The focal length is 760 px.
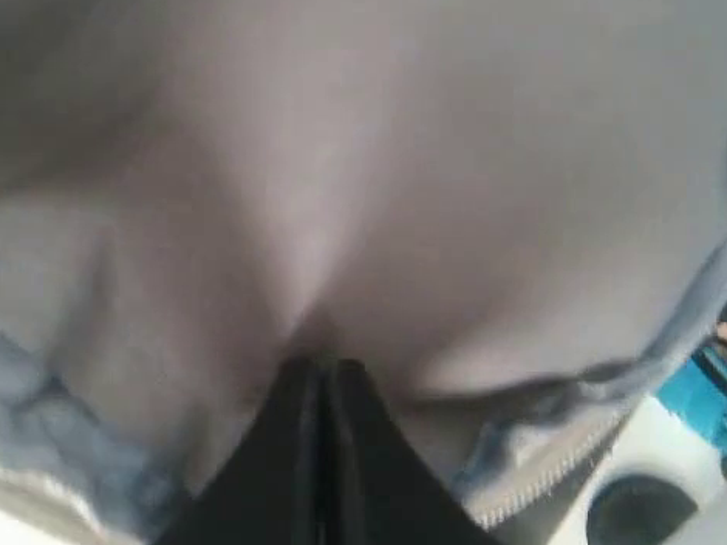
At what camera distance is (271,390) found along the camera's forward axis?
10.4 cm

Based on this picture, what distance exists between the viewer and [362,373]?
0.112m

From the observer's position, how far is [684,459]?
360 millimetres

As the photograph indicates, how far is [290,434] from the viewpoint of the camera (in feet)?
0.304

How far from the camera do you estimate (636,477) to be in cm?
35.3

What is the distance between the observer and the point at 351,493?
82 millimetres

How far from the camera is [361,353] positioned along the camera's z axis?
0.484 ft
